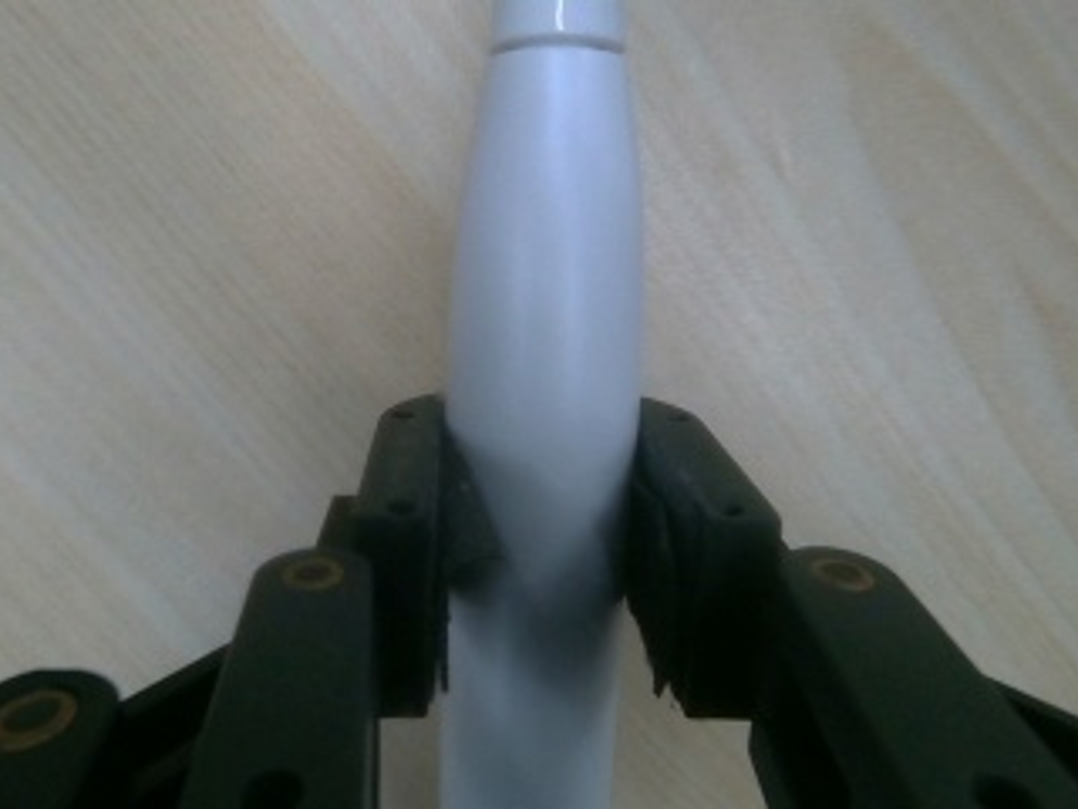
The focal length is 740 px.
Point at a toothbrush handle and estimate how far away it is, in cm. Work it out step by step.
Position in the image: (544, 389)
Edge pixels: (446, 400), (638, 408)
Apparent span = √((638 − 446)² + (408 − 400)²) = 192 px
Real span ≈ 2.2 cm
Depth = focal length × real span / apparent span = 740 × 2.2 / 192 = 8.5 cm
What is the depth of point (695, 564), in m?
0.071
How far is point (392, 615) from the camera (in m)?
0.071
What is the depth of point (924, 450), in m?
0.123
